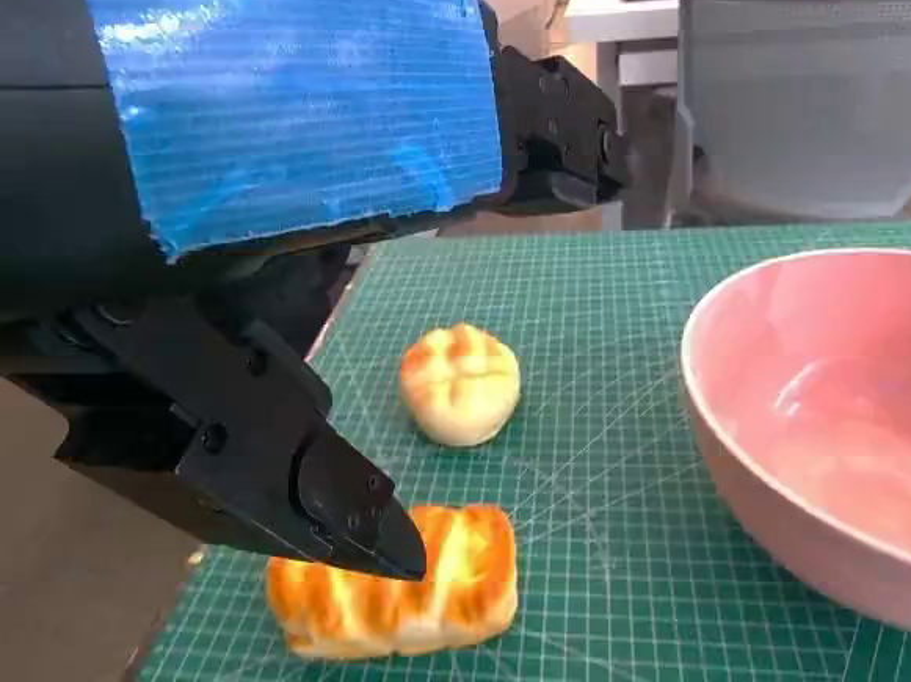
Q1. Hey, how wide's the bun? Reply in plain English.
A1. Looks like 73 millimetres.

